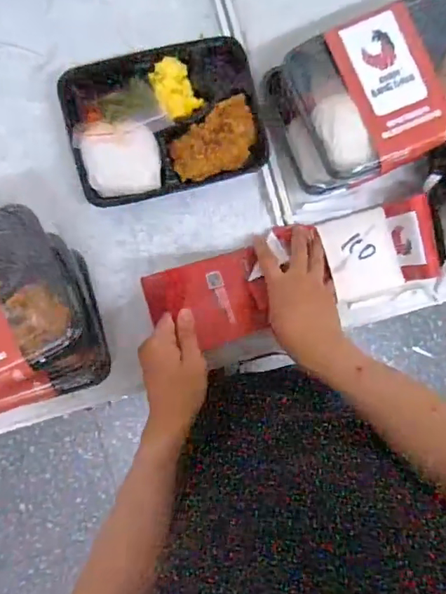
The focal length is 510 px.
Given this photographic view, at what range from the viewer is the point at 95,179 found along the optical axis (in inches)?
24.11

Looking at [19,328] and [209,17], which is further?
[209,17]

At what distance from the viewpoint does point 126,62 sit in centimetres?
61.2

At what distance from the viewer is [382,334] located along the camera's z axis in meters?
1.543

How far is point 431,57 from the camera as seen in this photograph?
61.0cm

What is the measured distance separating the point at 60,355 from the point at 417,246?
0.439 m

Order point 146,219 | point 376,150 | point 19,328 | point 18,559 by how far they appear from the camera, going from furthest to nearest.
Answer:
point 18,559, point 146,219, point 376,150, point 19,328

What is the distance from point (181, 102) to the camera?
2.133 ft

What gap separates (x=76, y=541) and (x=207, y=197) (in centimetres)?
122.4

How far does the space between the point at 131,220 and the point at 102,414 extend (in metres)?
0.972

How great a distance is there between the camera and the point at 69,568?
1.441m

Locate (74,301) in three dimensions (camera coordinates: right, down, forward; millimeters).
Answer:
(-160, 5, 549)

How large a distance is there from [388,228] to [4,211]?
45.9 cm

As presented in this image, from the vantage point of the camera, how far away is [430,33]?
24.01 inches

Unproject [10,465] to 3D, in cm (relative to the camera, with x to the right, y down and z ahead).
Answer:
(-60.6, 48.0, 144.4)

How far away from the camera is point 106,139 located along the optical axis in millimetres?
598

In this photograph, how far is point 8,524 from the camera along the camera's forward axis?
1451mm

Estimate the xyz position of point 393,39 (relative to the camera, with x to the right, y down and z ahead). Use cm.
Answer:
(19.3, -29.1, 58.9)

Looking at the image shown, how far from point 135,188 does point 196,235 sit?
9.7 cm

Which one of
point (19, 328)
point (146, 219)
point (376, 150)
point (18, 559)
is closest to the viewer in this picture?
point (19, 328)

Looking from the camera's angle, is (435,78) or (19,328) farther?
(435,78)

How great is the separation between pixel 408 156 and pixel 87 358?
0.432 meters

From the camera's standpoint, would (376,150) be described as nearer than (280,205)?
Yes
